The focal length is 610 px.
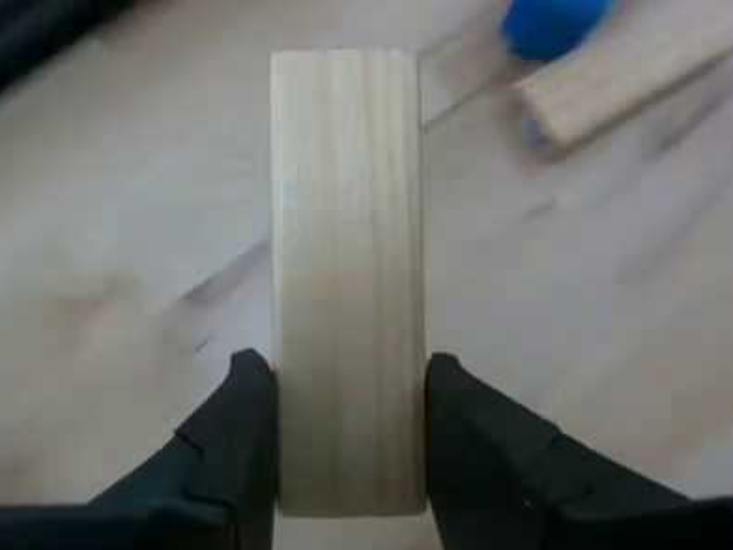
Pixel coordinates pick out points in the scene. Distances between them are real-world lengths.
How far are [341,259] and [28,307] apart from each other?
136 millimetres

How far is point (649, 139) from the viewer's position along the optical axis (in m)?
0.210

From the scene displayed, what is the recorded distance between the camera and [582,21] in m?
0.186

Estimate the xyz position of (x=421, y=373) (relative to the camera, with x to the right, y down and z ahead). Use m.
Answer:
(0.008, 0.015, 0.097)

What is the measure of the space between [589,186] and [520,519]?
16.0 cm

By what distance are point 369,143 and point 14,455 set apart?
0.157 metres

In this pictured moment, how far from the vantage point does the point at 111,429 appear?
18.1 cm

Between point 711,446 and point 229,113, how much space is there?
7.23 inches

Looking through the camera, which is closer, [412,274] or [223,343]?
[412,274]

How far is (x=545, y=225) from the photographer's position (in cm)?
20.3

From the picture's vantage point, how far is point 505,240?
0.201 meters

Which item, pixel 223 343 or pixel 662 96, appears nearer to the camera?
pixel 223 343

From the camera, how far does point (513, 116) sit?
0.207m

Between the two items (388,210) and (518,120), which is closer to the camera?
(388,210)

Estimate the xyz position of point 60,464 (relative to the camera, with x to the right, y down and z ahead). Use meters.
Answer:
(-0.095, 0.059, 0.177)

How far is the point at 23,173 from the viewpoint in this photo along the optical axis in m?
0.190

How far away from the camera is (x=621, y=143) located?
209 mm

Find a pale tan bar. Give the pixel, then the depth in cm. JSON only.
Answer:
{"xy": [343, 260], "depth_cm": 9.8}
